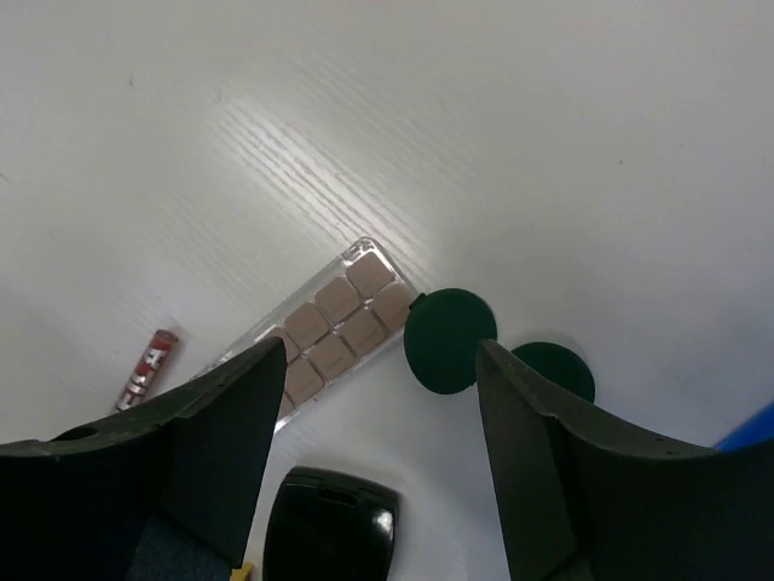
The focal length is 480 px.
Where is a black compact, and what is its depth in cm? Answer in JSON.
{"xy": [334, 519], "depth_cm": 24.2}
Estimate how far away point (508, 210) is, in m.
0.242
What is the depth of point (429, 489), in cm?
25.5
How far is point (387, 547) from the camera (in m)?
0.240
